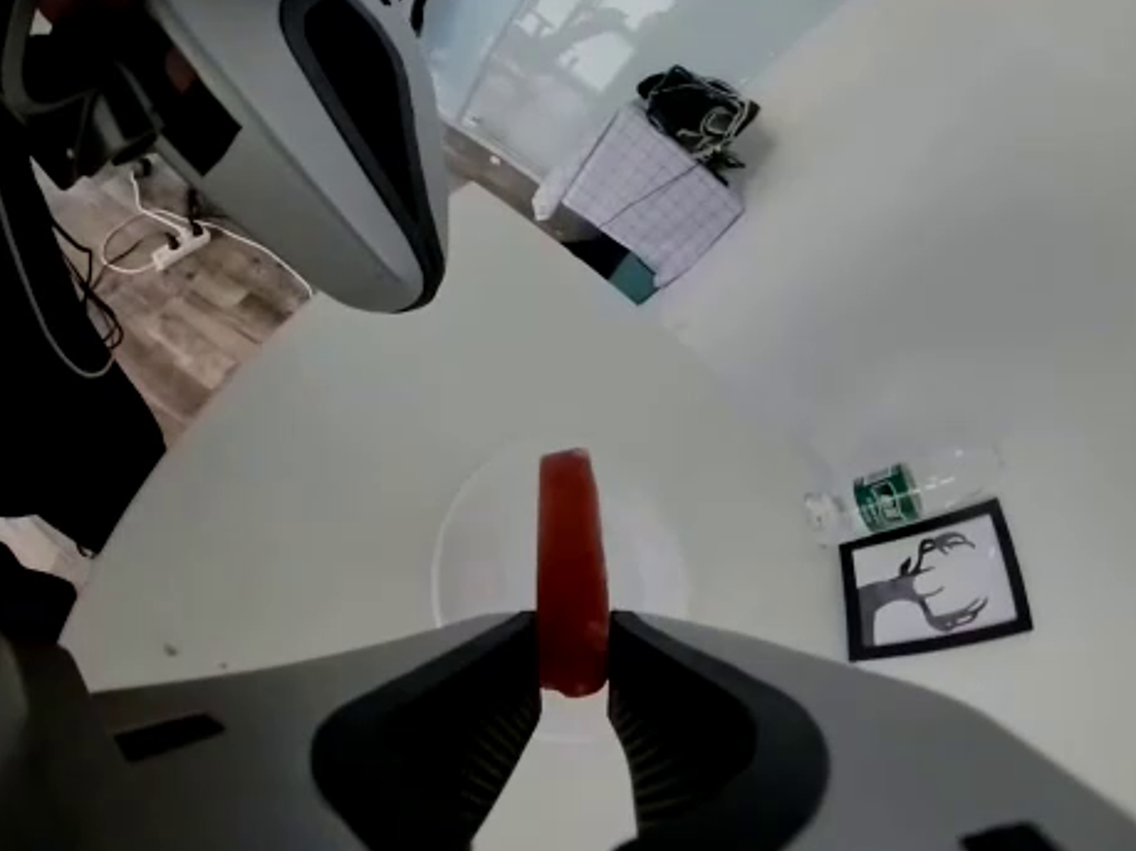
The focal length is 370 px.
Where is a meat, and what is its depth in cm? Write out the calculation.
Position in the image: (570, 550)
Edge pixels: (538, 572), (605, 572)
Apparent size = 605 - 538 = 67 px
True size ~ 2.0 cm
Depth = focal length * true size / apparent size = 370 * 2.0 / 67 = 11.0 cm
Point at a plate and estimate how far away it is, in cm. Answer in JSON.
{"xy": [471, 535], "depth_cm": 17.4}
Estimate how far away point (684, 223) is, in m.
1.337
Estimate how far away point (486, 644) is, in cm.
8.4
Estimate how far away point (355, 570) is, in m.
0.143
